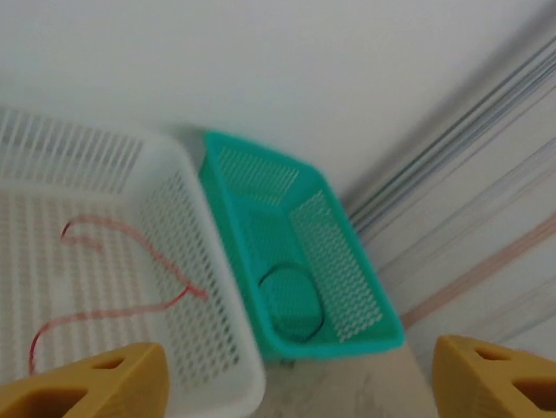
### For the spot at pixel column 169, row 344 and the spot at pixel column 18, row 372, which is farther from the camera?
The spot at pixel column 169, row 344.

### For the spot at pixel column 308, row 249 and the spot at pixel column 407, row 226, which is farther from the camera?
The spot at pixel column 407, row 226.

### For the spot at pixel column 303, row 404 and the spot at pixel column 474, row 304, which is farther from the camera?
The spot at pixel column 474, row 304.

### Would the spot at pixel column 342, row 24 be more than 50in from the camera in this shot? Write 1 for yes and 0 for no.
0

### Measure how far the spot at pixel column 18, row 372 and the spot at pixel column 303, row 404 are from each other. Answer in inches. Round it.
Around 13in.

### What's the straight distance from the spot at pixel column 169, row 344 over to the spot at pixel column 474, row 304 (inches)? Round it.
Around 23in.

### Could you tell me how far apart the spot at pixel column 407, row 226 and the spot at pixel column 308, row 249 really are (inches)? Round it.
Around 11in.

